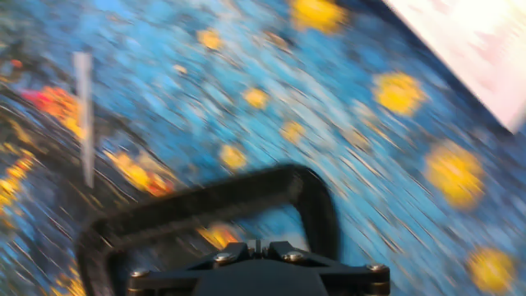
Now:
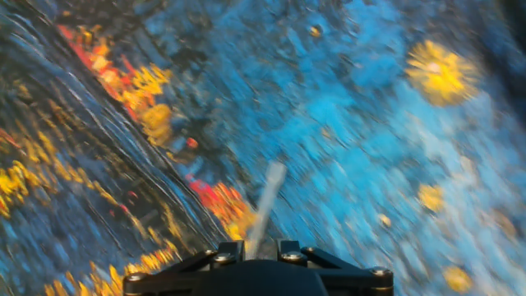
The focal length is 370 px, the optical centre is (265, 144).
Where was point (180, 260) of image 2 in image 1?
[38, 164]
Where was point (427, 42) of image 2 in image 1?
out of view
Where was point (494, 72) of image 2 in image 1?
out of view
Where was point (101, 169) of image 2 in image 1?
out of view
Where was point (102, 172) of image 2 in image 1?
out of view
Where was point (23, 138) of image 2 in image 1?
out of view
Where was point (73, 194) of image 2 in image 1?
out of view
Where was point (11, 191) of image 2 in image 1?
out of view
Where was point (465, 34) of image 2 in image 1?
out of view
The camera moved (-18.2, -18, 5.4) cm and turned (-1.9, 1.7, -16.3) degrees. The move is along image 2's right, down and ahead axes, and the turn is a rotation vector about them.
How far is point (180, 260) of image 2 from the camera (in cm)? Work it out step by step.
Same point in image 1: (38, 164)
Lens distortion: small
Corrected for the turn = (38, 164) rotated by (1.9, -1.7, 16.3) degrees = (28, 85)
Disparity in y = 85 - 260 = -175 px
Pixels from centre = 85 - 144 = -59 px
Depth = (focal length × move down - pixels from centre × move ahead) / disparity = (370 × (-18) - (-59) × 5.4) / (-175) = (-6660 - (-318.6)) / (-175) = -6341.4 / (-175) = 36.2 cm
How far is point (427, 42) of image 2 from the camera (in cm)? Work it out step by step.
Same point in image 1: out of view, so can't triangulate
Depth ≈ 32.8 cm
